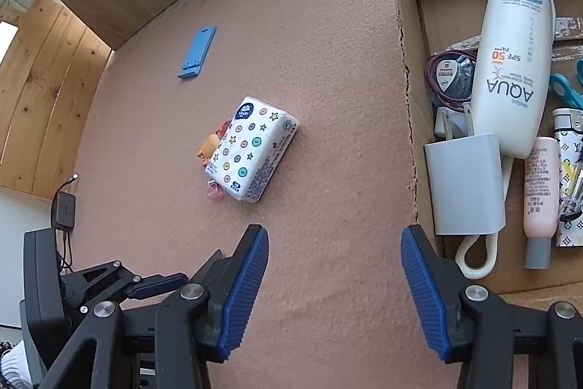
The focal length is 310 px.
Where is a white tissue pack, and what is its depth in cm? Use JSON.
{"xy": [254, 143], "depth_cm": 23.4}
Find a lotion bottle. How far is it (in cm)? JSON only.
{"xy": [512, 68], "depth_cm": 14.7}
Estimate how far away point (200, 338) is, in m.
0.061
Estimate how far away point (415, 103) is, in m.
0.156
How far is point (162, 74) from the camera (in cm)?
40.4
